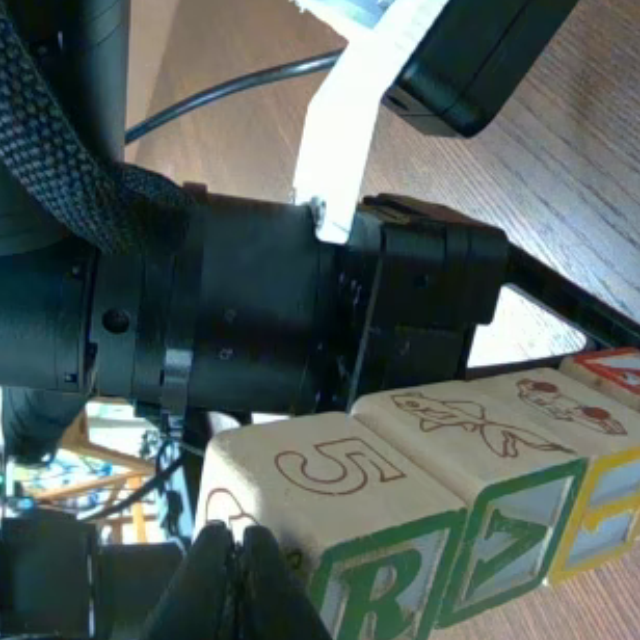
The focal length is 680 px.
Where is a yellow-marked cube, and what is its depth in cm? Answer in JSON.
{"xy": [589, 424], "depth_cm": 12.7}
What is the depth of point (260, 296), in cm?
15.7
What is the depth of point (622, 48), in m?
0.216
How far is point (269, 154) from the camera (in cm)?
46.0
